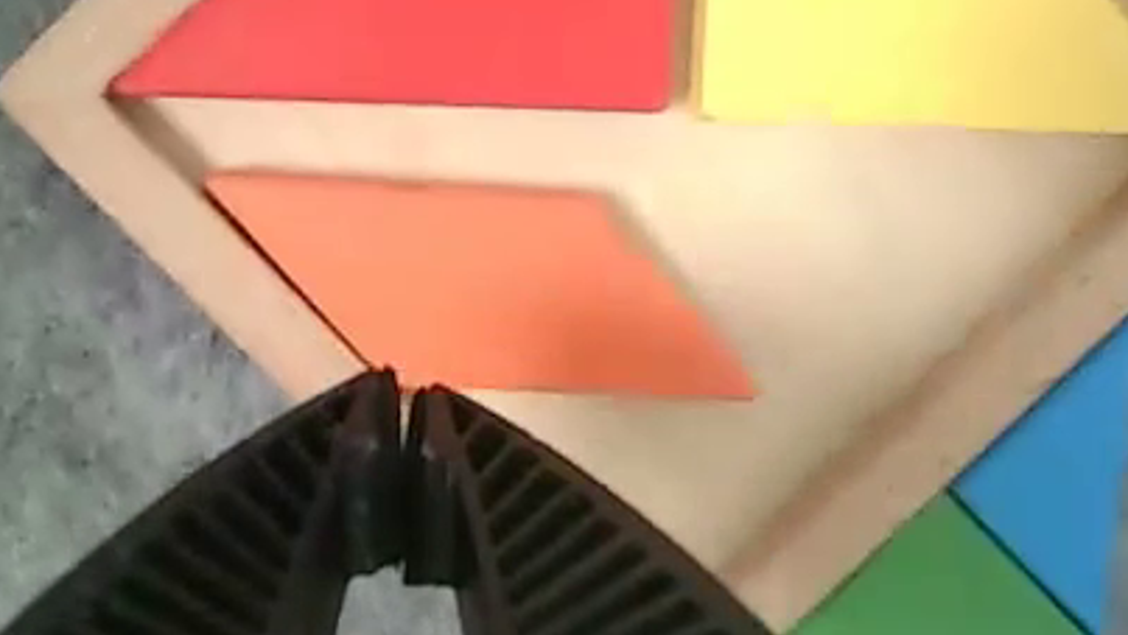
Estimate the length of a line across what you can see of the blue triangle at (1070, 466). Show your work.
Real size ≈ 2.0 cm
Opposite edges: (986, 453), (1125, 475)
Apparent size = sqrt((1125 - 986)^2 + (475 - 453)^2) = 141 px
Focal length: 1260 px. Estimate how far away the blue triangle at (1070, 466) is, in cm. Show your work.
Depth = focal length * real size / apparent size = 1260 * 2.0 / 141 = 17.9 cm
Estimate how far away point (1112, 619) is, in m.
0.185
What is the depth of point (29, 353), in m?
0.166
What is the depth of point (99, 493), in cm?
16.8
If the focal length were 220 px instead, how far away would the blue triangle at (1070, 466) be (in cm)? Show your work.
Depth = focal length * real size / apparent size = 220 * 2.0 / 141 = 3.1 cm
